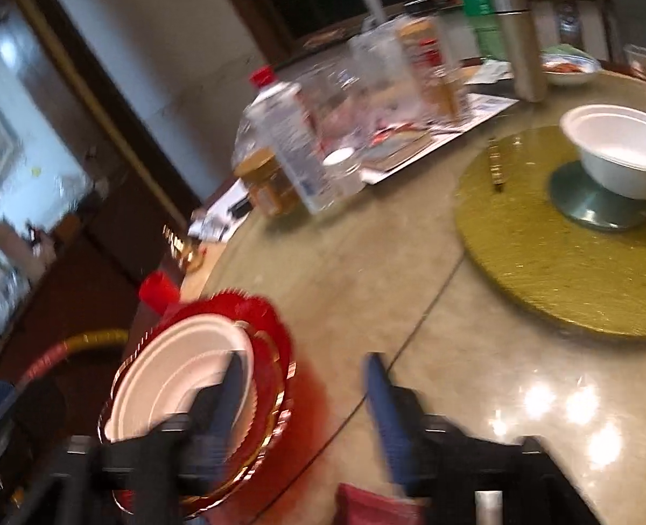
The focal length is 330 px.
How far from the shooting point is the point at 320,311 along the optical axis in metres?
0.325

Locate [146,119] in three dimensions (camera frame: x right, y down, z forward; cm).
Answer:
(-98.0, -82.4, 156.0)

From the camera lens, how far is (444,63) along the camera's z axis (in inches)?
15.30

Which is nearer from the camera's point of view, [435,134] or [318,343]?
[318,343]

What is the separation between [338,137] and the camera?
461mm

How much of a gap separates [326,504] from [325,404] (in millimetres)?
83

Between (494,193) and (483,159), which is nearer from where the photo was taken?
(494,193)

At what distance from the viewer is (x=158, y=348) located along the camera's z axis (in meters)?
0.261

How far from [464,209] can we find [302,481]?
28.6 centimetres

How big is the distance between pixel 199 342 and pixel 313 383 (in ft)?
0.339

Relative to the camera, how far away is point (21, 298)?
730mm

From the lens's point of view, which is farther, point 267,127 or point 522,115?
point 522,115

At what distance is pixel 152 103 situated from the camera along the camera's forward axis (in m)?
1.497

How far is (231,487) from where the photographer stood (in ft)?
0.478

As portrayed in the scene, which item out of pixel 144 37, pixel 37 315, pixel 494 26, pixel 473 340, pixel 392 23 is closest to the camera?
pixel 473 340

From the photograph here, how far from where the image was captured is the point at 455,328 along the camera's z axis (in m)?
0.250

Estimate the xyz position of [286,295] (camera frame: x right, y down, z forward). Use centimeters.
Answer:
(-4.0, 3.7, 36.2)

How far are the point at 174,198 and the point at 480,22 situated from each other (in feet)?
5.155

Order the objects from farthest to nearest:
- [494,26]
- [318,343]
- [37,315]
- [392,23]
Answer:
[37,315]
[494,26]
[392,23]
[318,343]

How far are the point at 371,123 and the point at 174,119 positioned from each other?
5.055ft

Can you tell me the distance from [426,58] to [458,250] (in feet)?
0.956

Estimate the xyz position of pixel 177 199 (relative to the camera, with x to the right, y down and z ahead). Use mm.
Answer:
(-763, -342, 1617)

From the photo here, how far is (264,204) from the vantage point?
42.3cm
